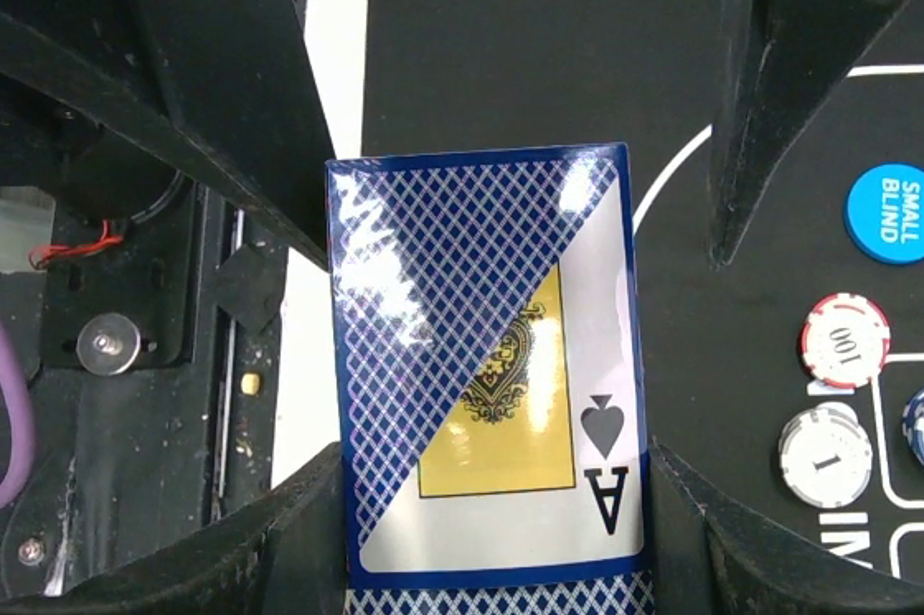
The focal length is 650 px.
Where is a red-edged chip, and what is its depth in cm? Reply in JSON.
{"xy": [847, 328], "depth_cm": 30.2}
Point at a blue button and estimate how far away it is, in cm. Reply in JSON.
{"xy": [898, 208], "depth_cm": 31.4}
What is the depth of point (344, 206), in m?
0.135
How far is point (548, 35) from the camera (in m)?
0.339
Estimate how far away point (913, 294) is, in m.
0.311
